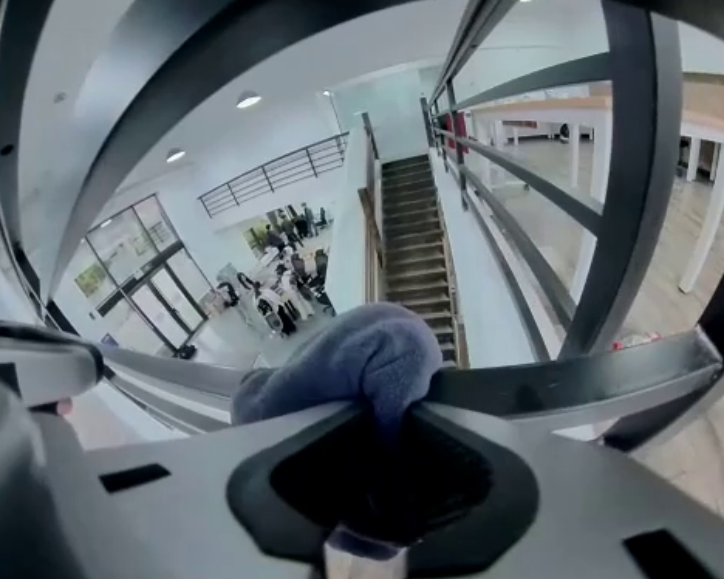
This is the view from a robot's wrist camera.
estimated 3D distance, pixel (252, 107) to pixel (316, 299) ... 5.6 meters
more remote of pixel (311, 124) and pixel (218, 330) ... Pixel (218, 330)
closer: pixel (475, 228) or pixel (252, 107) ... Pixel (475, 228)
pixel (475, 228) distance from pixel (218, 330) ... 8.0 meters
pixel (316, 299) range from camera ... 6.0 meters
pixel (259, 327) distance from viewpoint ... 6.5 meters
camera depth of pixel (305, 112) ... 5.2 meters
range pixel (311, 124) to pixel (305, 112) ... 0.4 meters
